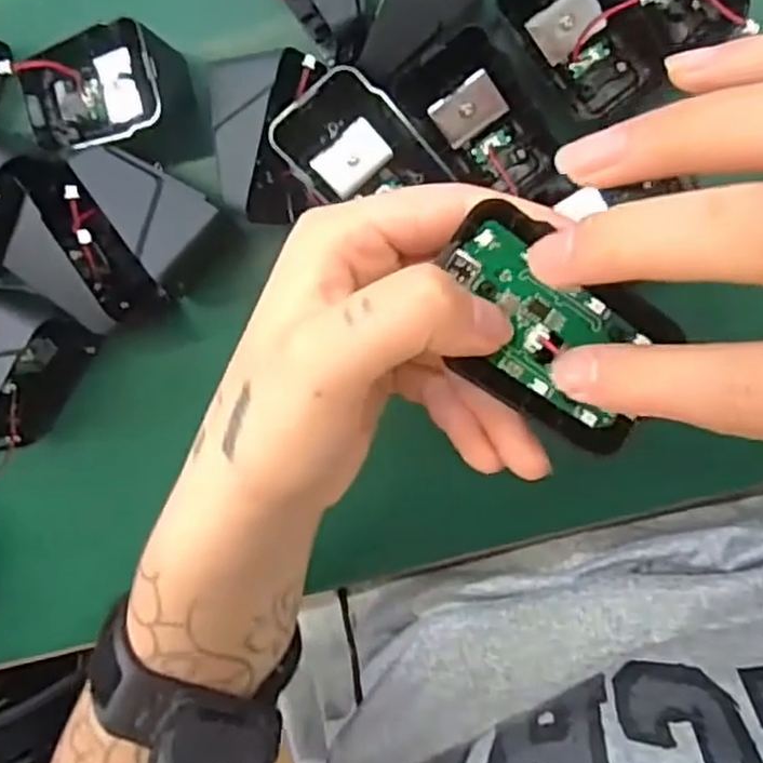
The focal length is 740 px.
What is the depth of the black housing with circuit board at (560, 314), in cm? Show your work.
Edges: (471, 210), (682, 343)
Actual size ~ 6.7 cm
Apparent size = sqrt((682 - 471)**2 + (343 - 210)**2) = 249 px
Distance = focal length * actual size / apparent size = 740 * 6.7 / 249 = 19.9 cm
